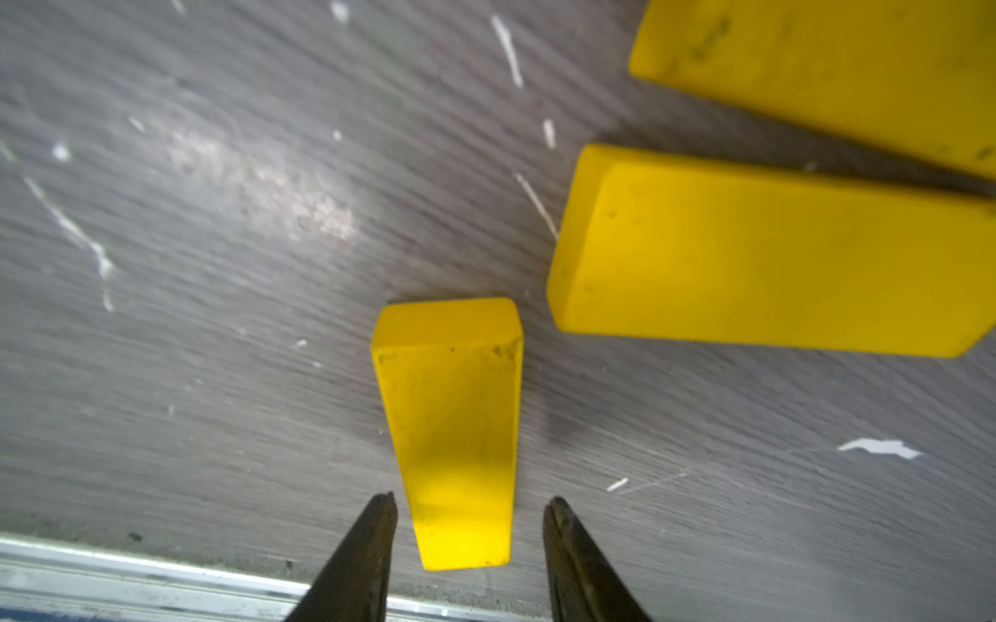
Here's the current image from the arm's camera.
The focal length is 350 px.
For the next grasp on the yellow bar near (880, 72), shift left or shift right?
right

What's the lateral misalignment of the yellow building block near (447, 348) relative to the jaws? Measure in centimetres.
left 0.7

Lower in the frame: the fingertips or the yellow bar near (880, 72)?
the fingertips

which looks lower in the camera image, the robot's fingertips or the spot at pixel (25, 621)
the spot at pixel (25, 621)

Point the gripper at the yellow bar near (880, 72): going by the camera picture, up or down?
up

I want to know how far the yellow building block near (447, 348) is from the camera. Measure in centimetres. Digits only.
6.4

